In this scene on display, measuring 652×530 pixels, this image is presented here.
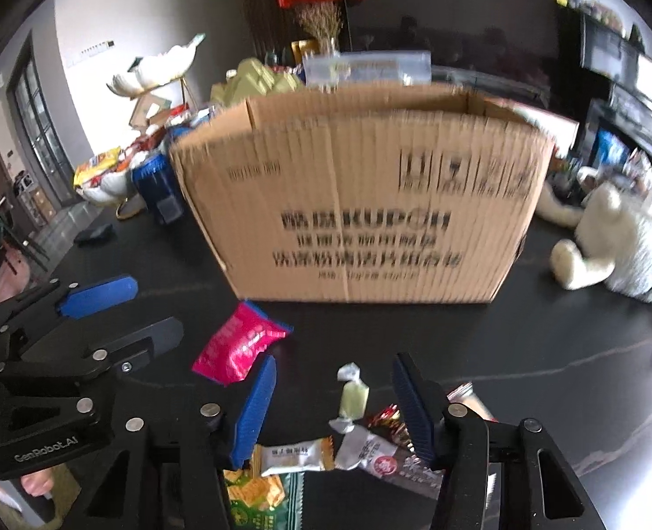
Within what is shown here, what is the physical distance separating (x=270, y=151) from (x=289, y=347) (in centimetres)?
14.8

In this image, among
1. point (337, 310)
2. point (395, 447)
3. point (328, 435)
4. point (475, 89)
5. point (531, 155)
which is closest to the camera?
point (531, 155)

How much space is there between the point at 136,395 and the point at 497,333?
0.332 meters

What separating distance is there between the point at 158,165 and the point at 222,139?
0.259 meters

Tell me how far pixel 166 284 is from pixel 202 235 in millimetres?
83

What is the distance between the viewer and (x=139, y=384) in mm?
197

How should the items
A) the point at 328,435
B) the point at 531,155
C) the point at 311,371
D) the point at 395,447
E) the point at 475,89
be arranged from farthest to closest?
the point at 475,89 → the point at 311,371 → the point at 328,435 → the point at 395,447 → the point at 531,155

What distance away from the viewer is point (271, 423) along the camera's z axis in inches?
6.64

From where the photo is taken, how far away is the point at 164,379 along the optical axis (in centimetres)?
19.9

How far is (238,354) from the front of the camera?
0.181 metres

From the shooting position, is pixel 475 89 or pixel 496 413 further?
pixel 475 89

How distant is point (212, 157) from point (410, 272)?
0.152m

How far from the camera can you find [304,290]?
220mm

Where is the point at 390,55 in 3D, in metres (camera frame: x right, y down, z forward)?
(0.094, -0.323, 0.315)

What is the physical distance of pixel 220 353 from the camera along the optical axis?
18.3cm

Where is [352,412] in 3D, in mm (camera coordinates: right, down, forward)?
(17, 98, 161)

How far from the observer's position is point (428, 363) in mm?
184

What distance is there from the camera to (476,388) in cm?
16.2

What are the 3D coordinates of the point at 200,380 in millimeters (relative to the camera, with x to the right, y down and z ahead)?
(-108, 96, 197)

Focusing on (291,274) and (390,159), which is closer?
(390,159)

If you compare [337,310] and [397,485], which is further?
[337,310]

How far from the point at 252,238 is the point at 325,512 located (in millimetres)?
194

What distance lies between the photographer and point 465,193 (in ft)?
0.443
